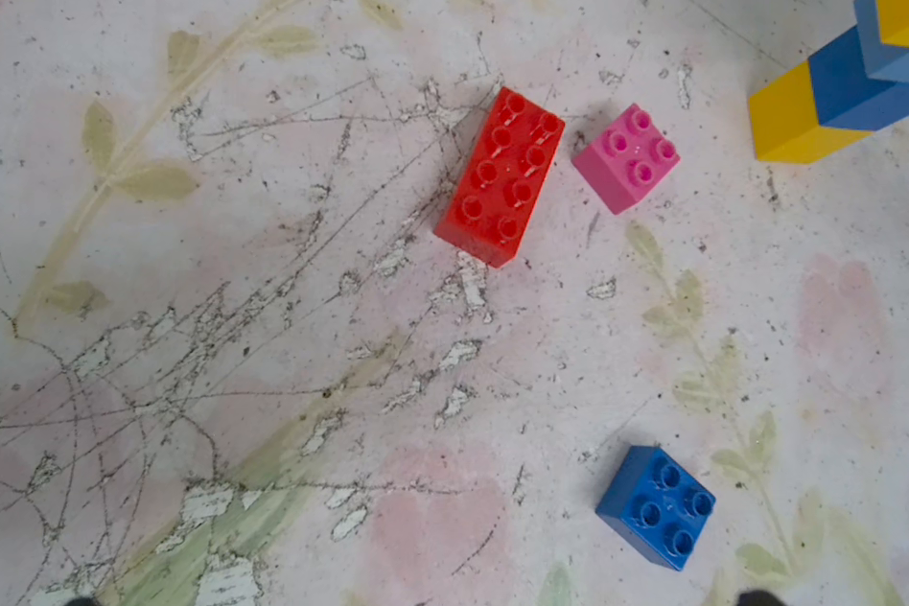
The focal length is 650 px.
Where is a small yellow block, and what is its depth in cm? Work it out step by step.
Location: (788, 133)
Opposite edges: (773, 81), (821, 157)
Span in the image = sqrt((821 - 773)**2 + (157 - 81)**2) = 90 px
True span ~ 4.1 cm
Depth = focal length * true span / span in the image = 650 * 4.1 / 90 = 29.6 cm
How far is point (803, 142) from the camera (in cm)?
30.0
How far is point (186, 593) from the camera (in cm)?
22.1
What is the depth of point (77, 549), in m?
0.216
